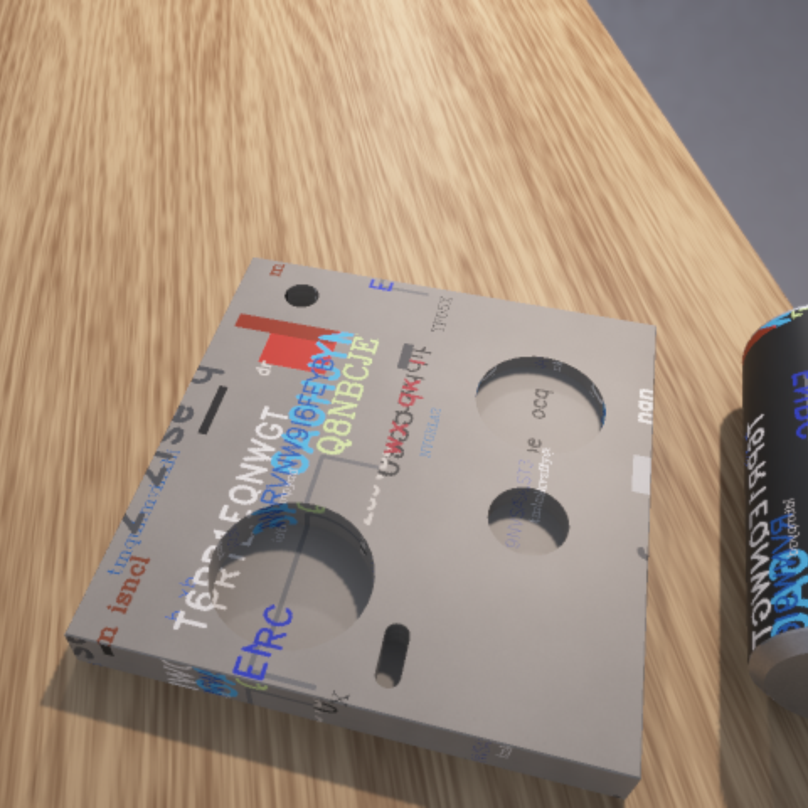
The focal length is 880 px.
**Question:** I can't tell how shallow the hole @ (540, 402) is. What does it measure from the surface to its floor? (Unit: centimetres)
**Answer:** 0.6 cm

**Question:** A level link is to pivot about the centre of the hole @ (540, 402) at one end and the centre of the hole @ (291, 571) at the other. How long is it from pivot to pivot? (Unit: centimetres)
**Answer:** 11.2 cm

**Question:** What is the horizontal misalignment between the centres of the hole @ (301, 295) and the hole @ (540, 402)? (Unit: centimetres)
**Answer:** 10.5 cm

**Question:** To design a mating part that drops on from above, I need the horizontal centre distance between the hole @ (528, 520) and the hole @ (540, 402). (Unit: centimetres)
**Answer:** 5.2 cm

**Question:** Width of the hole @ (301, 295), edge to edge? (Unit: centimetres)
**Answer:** 1.4 cm

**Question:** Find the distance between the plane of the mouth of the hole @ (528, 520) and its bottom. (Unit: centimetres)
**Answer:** 0.9 cm

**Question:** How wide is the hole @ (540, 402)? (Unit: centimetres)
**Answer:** 4.7 cm

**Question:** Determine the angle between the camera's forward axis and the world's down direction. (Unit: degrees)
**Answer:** 41 deg

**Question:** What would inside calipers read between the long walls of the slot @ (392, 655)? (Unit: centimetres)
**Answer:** 0.8 cm

